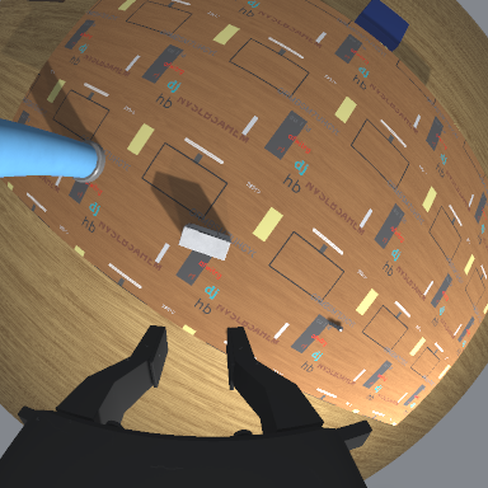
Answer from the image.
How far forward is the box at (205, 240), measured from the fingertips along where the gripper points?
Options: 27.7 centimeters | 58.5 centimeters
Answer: 27.7 centimeters
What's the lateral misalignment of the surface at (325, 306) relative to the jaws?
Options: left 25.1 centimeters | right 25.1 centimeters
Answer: right 25.1 centimeters
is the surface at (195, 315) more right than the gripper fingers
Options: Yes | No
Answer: No
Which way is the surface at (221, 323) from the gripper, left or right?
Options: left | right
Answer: right
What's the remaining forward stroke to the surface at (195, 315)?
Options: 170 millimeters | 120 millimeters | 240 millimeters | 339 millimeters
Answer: 339 millimeters
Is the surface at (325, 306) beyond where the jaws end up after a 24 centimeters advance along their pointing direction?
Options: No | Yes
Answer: Yes
